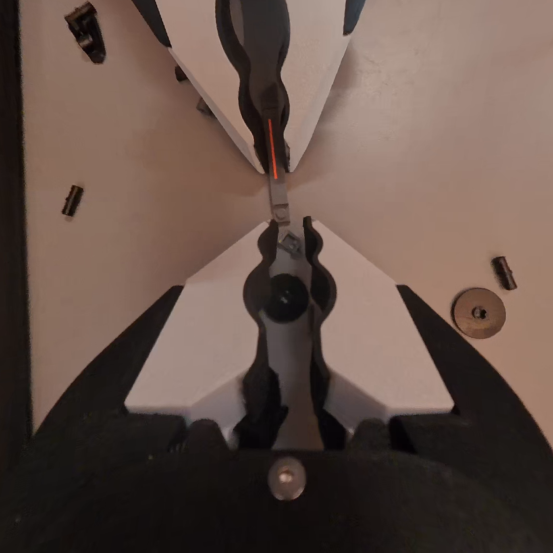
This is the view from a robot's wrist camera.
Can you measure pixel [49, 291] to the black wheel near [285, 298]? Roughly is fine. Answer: 124 millimeters
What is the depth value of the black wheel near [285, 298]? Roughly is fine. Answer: 161 millimeters
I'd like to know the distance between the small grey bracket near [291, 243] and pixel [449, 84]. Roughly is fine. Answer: 112 millimeters
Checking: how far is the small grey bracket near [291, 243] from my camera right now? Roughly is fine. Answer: 162 millimeters
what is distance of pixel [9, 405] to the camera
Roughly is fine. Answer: 170 millimeters
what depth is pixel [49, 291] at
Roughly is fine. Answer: 177 millimeters
